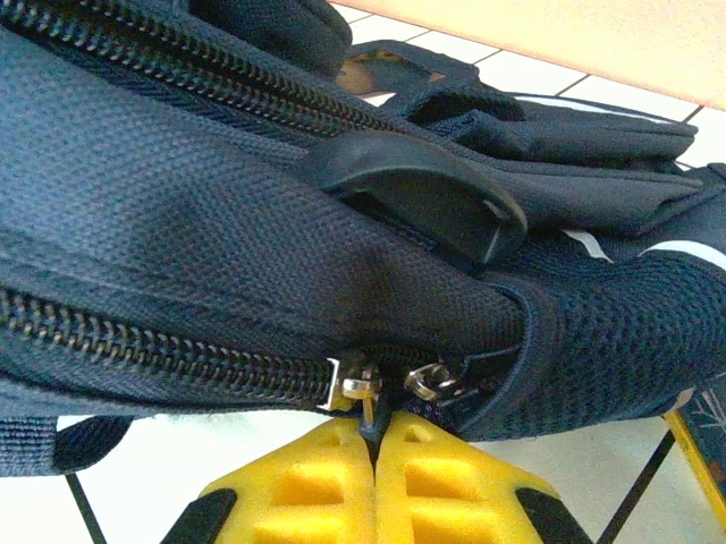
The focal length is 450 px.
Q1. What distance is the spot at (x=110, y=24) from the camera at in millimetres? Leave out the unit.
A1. 65

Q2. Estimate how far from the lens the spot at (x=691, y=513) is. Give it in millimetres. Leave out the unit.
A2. 165

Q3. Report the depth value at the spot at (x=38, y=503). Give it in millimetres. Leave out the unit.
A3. 180

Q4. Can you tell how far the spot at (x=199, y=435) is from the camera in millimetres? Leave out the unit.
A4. 197

